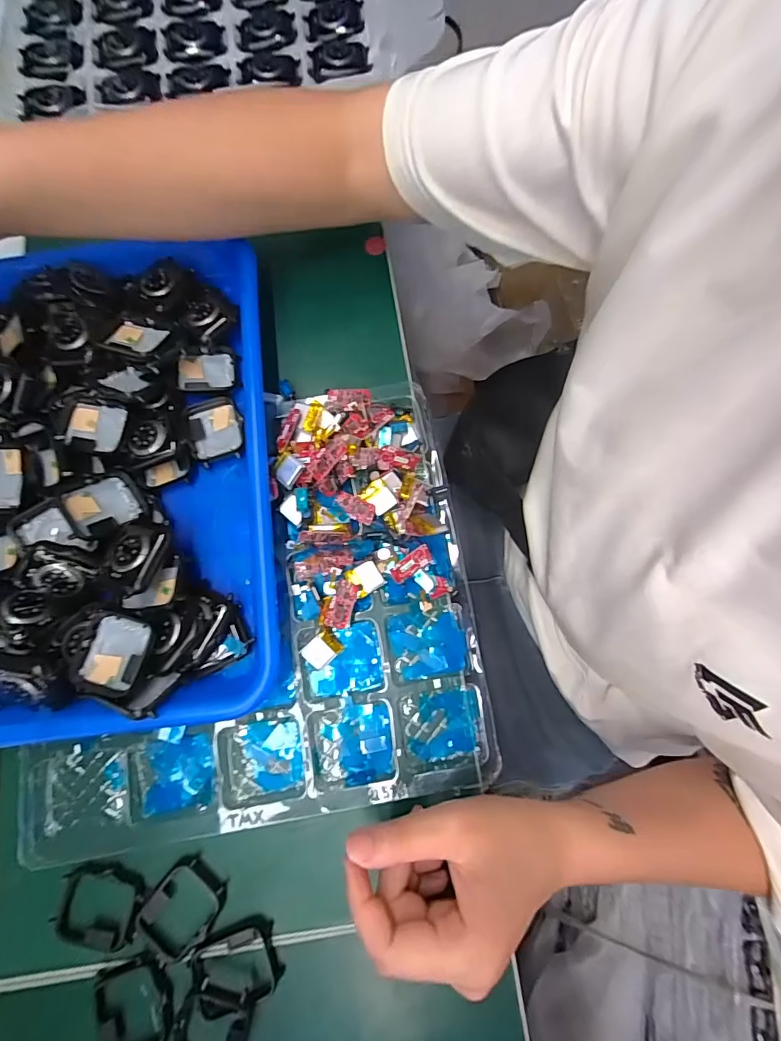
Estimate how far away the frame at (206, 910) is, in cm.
24.8
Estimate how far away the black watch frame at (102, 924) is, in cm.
24.7
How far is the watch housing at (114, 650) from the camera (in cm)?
24.6
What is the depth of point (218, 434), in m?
0.294
